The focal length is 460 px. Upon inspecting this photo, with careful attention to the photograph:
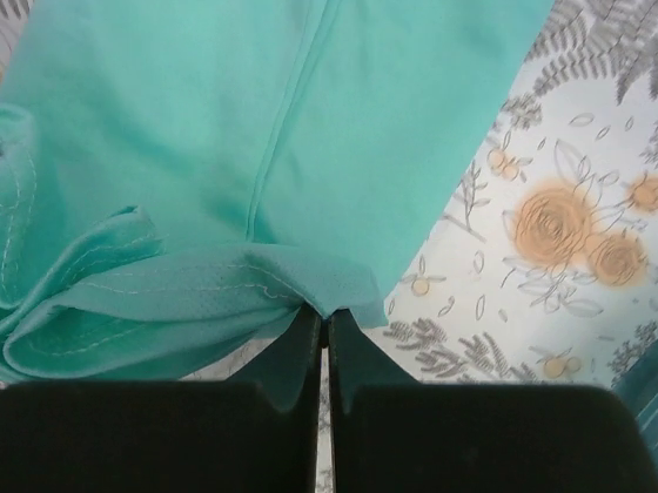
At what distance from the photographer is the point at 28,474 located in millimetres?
30

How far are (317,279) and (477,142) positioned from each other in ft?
0.486

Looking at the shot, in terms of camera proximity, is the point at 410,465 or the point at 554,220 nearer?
the point at 410,465

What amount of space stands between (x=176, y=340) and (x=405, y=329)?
5.54 inches

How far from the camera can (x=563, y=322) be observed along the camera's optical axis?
9.84 inches

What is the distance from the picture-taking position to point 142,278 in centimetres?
12.7

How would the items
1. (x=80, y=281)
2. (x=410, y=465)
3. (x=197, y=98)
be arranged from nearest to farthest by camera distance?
(x=410, y=465)
(x=80, y=281)
(x=197, y=98)

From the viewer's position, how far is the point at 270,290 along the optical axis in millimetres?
129

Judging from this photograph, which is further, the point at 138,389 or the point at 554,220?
the point at 554,220

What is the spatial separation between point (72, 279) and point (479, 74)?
0.671 ft

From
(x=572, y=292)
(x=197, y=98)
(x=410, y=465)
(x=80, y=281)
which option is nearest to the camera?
(x=410, y=465)

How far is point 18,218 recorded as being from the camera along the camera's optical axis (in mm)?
137

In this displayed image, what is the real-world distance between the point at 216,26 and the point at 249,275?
5.98 inches

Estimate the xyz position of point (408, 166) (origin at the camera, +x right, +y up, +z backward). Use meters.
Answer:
(0.040, 0.041, -0.235)

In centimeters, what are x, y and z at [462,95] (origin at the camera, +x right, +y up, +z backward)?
(6.8, 7.6, -23.3)

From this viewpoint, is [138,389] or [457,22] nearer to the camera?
[138,389]

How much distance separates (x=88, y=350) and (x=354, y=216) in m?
0.137

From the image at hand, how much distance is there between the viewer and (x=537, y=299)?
247 mm

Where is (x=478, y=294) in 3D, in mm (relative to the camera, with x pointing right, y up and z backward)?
(80, -25, -245)

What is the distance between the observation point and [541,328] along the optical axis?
249 millimetres

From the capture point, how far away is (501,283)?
0.804 feet

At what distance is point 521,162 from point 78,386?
0.796 ft

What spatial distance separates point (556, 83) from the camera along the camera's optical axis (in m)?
0.235
